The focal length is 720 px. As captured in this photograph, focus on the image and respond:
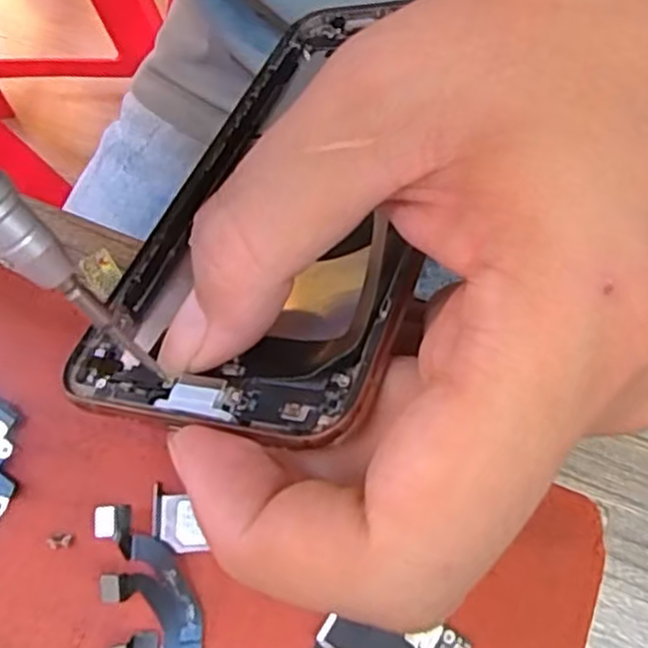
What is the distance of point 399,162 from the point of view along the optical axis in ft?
0.40

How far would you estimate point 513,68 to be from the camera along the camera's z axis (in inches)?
4.52

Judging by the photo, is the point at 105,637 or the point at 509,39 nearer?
the point at 509,39

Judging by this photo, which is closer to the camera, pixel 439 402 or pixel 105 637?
pixel 439 402

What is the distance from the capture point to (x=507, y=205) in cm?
10.7

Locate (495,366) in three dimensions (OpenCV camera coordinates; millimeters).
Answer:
(24, 6, 100)

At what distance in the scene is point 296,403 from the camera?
5.37 inches

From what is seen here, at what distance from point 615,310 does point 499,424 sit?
23mm

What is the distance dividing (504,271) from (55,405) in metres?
0.11

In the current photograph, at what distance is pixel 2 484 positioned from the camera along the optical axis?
162 millimetres

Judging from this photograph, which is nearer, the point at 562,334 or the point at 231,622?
the point at 562,334

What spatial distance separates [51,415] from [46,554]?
2.9 centimetres

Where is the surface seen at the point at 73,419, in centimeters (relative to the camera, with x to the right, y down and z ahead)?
(-5.6, 2.1, 16.7)

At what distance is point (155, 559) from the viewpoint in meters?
0.15

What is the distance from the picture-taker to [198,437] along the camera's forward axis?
130mm

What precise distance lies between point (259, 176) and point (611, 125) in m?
0.06

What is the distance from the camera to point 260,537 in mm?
112

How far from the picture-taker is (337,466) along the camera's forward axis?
5.13 inches

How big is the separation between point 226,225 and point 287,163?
15 mm

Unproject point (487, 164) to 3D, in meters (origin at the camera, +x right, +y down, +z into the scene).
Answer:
(0.026, -0.026, 0.112)

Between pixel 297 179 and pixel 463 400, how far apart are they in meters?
0.05
